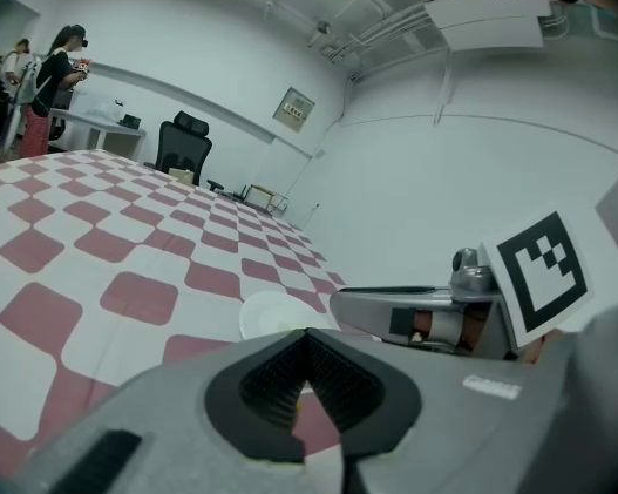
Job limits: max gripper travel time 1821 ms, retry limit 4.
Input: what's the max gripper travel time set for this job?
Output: 1821 ms
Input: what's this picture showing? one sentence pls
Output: A gripper camera's view over a red-and-white checkered surface with a white plate on it, in a white-walled room with an office chair and people in the background.
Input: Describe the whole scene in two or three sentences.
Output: A grey gripper with black ribbed fingers is in the foreground, with a black-and-white square marker on a part at the right. Ahead of it is a red-and-white checkered cloth with a pale round plate. Behind that are a black office chair, a framed item on the white wall, and people standing at the far left by a table.
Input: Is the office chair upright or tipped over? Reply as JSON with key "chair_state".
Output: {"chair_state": "upright"}
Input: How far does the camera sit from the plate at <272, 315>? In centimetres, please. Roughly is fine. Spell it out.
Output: twenty-five centimetres
